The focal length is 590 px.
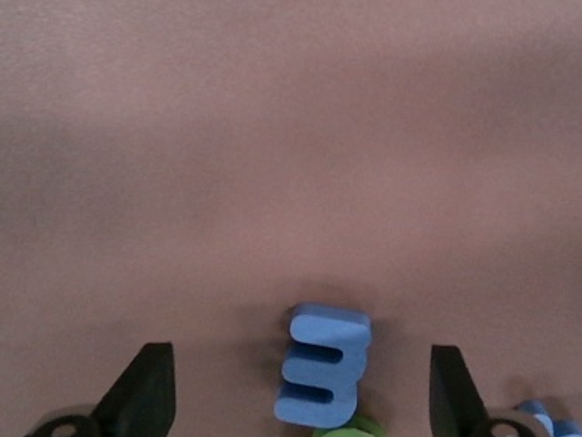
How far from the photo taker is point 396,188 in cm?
16.6

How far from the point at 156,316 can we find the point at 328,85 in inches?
3.42

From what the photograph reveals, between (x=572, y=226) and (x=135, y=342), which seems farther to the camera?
(x=135, y=342)

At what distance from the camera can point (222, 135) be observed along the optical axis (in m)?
0.17

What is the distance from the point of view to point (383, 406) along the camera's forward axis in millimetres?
188

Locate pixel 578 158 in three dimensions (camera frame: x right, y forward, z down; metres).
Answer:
(0.081, 0.159, -0.017)

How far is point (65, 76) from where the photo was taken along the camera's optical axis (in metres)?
0.16

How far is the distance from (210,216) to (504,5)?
10.1 centimetres

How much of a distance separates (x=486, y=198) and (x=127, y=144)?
0.10 meters

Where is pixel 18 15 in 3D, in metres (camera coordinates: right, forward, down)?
(-0.073, 0.159, -0.055)

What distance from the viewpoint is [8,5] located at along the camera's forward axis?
159 millimetres

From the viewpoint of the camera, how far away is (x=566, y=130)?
15.7cm

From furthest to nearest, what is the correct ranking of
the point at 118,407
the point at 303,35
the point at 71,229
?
the point at 71,229, the point at 303,35, the point at 118,407

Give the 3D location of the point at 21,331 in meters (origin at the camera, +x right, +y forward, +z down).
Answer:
(-0.081, 0.188, 0.034)

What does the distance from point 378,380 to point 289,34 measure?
10.8 cm

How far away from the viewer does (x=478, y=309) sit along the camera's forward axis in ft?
0.57

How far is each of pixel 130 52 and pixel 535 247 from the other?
128 mm

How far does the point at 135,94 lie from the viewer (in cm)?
16.3

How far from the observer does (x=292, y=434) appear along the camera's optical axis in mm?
194

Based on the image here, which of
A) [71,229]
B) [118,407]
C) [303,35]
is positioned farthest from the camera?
[71,229]

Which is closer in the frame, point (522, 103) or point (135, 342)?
point (522, 103)

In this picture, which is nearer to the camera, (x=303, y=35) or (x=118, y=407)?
(x=118, y=407)

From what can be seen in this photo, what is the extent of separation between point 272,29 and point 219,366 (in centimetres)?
10.3
